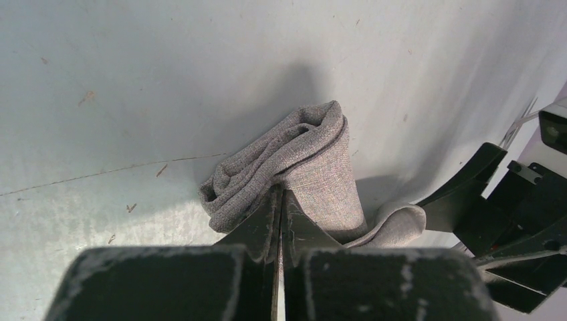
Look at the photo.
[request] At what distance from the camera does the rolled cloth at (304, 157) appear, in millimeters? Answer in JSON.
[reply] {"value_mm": 133}
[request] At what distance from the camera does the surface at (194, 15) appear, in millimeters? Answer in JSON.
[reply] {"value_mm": 95}
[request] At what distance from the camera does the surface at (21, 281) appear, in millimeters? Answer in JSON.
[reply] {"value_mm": 101}
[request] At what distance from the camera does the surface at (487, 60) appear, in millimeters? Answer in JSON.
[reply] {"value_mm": 264}
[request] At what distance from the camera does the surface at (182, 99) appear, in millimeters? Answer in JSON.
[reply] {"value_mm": 106}
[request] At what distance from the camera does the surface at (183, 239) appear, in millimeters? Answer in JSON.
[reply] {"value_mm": 138}
